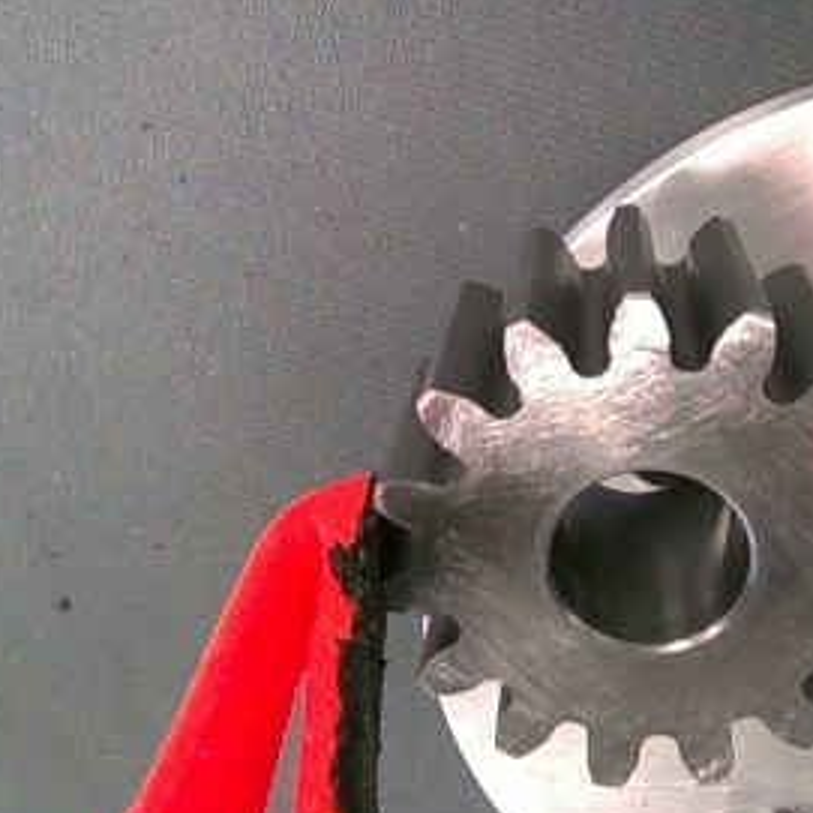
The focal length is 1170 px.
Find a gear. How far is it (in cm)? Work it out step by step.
Position in the image: (676, 529)
Endpoints: (571, 721), (761, 280)
Apparent size = sqrt((761 - 571)^2 + (721 - 280)^2) = 480 px
Physical size ≈ 3.8 cm
Distance = focal length * physical size / apparent size = 1170 * 3.8 / 480 = 9.3 cm
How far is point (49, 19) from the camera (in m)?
0.132
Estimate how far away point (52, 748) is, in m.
0.165
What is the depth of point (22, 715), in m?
0.164
